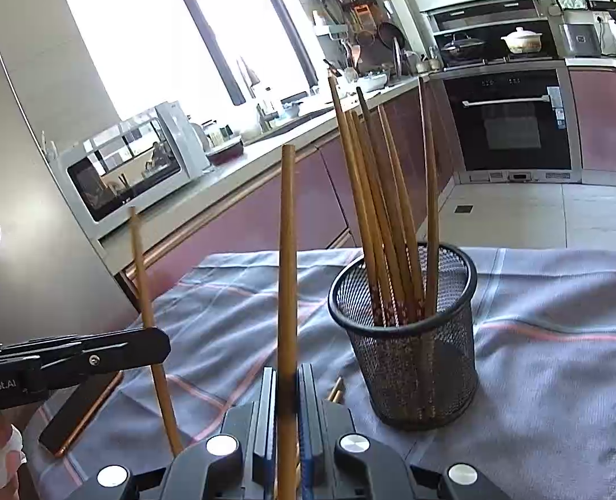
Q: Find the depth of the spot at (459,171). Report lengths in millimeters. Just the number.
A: 2198
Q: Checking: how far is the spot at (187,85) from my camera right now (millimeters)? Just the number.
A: 1484
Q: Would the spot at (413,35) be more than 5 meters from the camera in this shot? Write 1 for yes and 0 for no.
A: 0
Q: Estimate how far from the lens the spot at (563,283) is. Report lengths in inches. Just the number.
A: 9.7
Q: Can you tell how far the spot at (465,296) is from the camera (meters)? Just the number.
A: 0.165
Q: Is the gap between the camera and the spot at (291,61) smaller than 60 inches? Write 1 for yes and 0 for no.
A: 0
